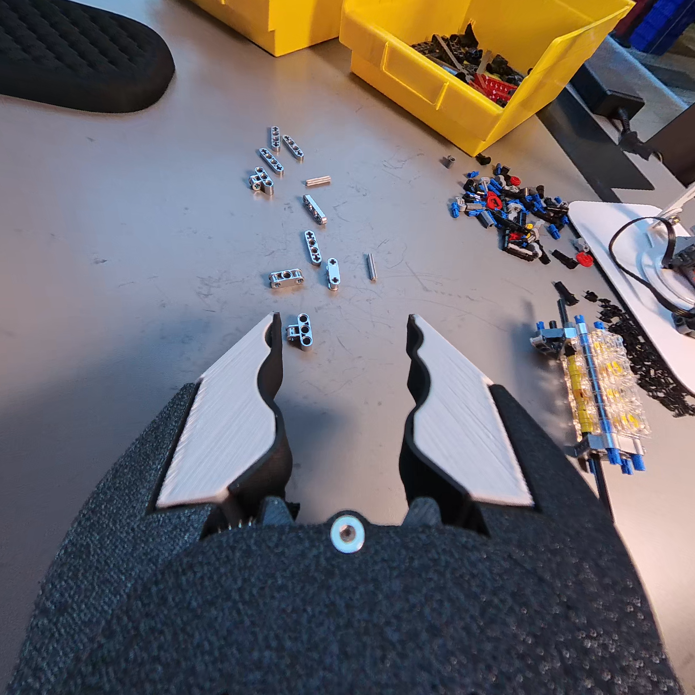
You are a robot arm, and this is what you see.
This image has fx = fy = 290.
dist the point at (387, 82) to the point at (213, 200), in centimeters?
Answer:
Best guess: 25.2 cm.
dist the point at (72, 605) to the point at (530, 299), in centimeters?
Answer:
Best guess: 29.3 cm.
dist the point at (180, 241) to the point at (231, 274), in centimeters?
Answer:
Best guess: 4.3 cm.
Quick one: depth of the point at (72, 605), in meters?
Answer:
0.047 m, roughly.
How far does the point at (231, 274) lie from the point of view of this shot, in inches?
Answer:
7.8 in.
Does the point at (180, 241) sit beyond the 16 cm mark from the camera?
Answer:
Yes
